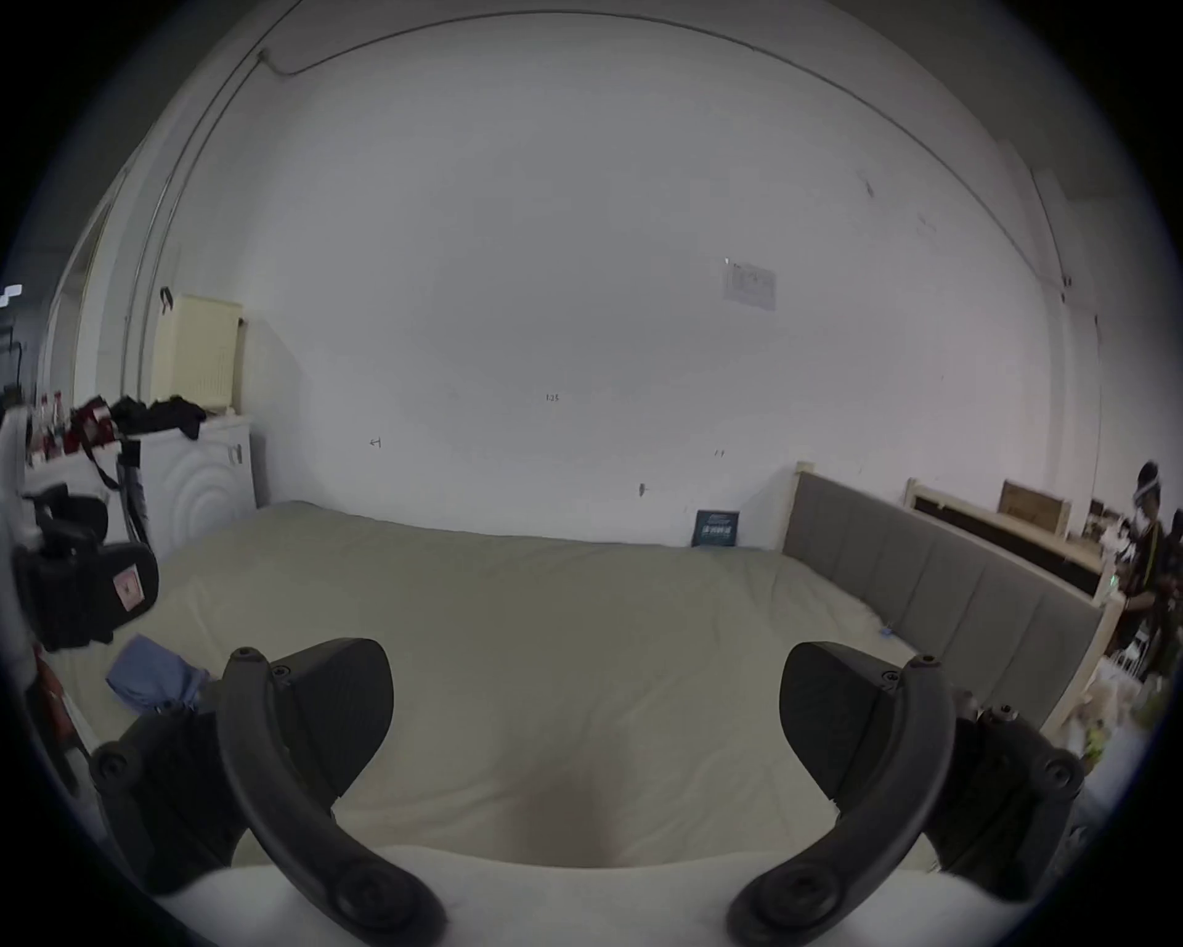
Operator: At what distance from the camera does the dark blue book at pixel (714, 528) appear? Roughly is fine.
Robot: I'd say 49 inches.
